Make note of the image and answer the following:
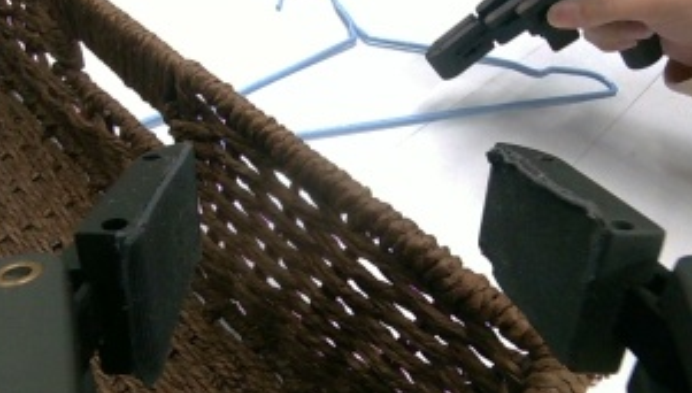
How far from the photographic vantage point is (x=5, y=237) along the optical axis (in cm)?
22.7

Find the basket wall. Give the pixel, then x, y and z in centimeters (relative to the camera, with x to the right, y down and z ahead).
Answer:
[341, 293], at (-0.2, 3.1, 15.8)

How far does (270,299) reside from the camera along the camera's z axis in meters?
0.187

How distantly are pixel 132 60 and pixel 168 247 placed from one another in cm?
12.2

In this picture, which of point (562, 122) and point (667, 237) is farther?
point (562, 122)

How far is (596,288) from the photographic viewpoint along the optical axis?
0.082 metres

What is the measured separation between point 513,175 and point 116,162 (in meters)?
0.188

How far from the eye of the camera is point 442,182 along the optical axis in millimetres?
324

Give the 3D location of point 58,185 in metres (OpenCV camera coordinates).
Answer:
(-0.153, -0.006, 0.254)

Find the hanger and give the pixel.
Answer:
(467, 109)

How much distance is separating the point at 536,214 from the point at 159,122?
0.859ft

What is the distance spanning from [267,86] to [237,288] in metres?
0.191

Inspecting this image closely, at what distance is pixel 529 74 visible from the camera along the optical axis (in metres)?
0.433

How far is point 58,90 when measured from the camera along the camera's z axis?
0.235 m

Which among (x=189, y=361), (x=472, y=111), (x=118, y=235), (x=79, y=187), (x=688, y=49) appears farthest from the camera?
(x=472, y=111)

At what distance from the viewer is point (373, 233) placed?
5.37 inches

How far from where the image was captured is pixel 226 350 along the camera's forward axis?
0.709 ft

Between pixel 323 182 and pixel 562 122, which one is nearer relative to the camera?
pixel 323 182

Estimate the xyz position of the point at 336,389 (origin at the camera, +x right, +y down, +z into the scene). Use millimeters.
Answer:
(-4, 75, 189)
